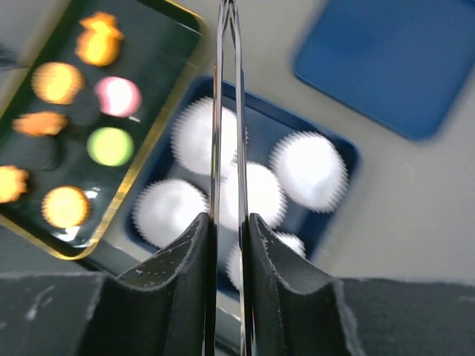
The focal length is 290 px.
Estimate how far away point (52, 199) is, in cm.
33.5
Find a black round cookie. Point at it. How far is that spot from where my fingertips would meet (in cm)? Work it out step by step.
Where the fingertips would meet: at (230, 220), depth ≈ 14.9 cm
Black round cookie: at (84, 109), depth ≈ 33.2 cm
Ahead = object depth - fingertip depth = 33.2 - 14.9 = 18.3 cm
Right of the fingertips ≈ -17.2 cm
Down from the fingertips ≈ -10.2 cm
Straight-line distance = √(ahead² + right² + down²) = √(18.3² + (-17.2)² + (-10.2)²) = 27.1 cm
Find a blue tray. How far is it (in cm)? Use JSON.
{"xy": [269, 122], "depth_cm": 33.3}
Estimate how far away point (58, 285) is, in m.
0.033
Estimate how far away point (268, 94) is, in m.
0.338
